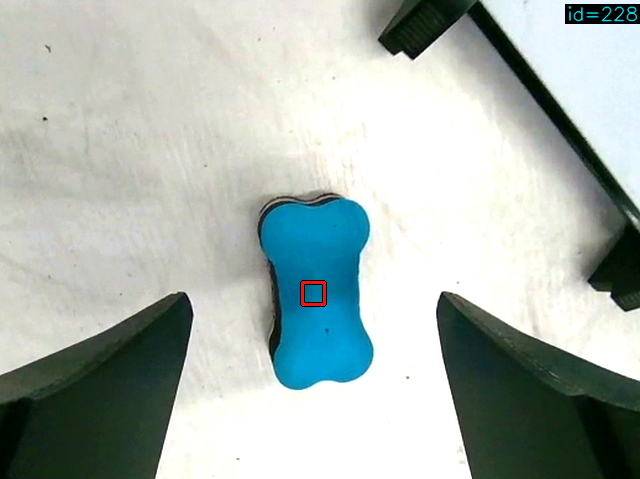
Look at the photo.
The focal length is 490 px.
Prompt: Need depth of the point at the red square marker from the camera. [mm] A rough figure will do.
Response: 175

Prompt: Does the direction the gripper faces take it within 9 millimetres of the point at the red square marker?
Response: no

